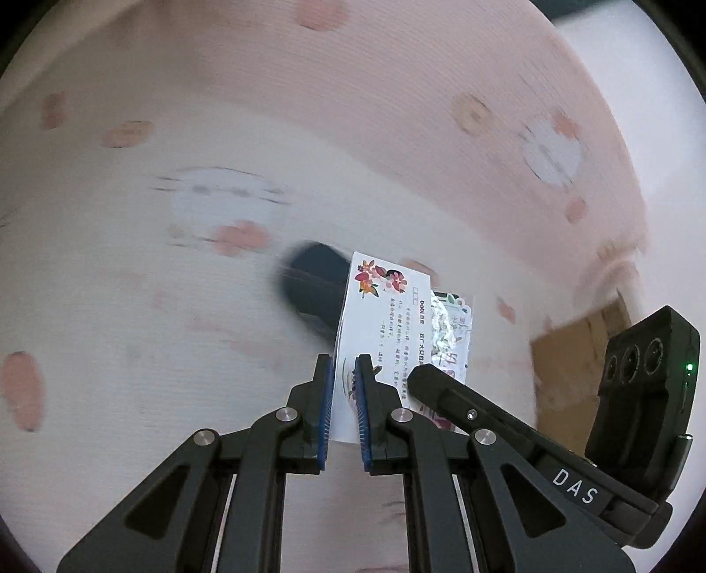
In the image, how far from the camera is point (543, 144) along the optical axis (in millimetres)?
330

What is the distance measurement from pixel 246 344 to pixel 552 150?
0.556 metres

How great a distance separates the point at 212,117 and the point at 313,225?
0.211 meters

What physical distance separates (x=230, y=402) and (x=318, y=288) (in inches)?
4.85

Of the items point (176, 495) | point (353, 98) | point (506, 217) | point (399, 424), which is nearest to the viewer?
point (176, 495)

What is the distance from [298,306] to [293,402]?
0.458ft

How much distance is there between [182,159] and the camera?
0.733ft

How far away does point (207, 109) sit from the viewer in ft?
0.873

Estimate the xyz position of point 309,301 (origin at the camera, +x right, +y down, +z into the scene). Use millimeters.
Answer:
(-34, 7, 231)

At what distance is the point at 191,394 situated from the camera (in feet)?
0.513

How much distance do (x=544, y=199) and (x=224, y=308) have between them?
55.9 cm

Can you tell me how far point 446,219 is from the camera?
400mm

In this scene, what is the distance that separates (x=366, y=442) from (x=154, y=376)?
15.9 centimetres

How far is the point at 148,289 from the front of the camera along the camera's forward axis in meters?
0.167

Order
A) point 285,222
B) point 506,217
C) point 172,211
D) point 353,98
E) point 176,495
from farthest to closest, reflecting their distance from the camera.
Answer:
point 506,217, point 353,98, point 285,222, point 172,211, point 176,495

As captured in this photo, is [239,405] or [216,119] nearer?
[239,405]

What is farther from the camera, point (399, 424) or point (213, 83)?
point (213, 83)

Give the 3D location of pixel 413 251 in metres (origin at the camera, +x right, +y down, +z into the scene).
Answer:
(0.080, -0.051, 0.327)

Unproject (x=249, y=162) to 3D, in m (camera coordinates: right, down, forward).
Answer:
(-0.111, -0.146, 0.263)

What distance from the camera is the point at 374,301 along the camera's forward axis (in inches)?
6.08

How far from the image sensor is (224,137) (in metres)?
0.260

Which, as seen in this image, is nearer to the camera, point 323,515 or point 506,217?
point 323,515

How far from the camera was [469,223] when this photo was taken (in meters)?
0.436
